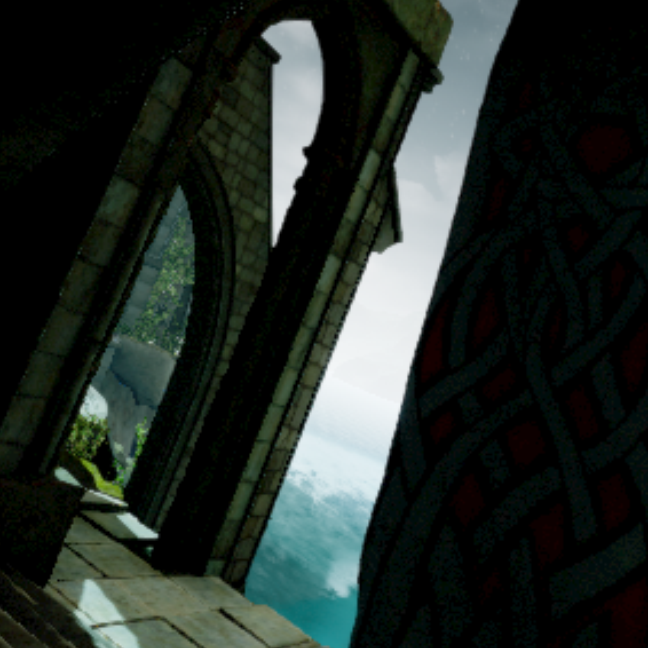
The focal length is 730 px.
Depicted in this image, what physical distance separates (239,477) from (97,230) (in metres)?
3.82

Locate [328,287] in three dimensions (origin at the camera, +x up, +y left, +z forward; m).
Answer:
(0.51, -0.08, 9.37)

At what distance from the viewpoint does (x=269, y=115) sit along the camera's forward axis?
13278mm

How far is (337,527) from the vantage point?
75.3 metres

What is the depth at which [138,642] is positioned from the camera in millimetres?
6806

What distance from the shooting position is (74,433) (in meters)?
12.7

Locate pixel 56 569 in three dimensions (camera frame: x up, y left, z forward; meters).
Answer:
(-2.37, 2.63, 7.67)

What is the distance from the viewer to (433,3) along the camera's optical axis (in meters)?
9.19

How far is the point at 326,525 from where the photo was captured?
7523 centimetres

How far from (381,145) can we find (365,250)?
144 cm

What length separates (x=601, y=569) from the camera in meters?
3.63

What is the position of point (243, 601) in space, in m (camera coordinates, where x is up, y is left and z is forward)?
(-3.09, 0.89, 8.76)

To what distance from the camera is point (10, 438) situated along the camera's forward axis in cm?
638

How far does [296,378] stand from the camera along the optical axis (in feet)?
30.8
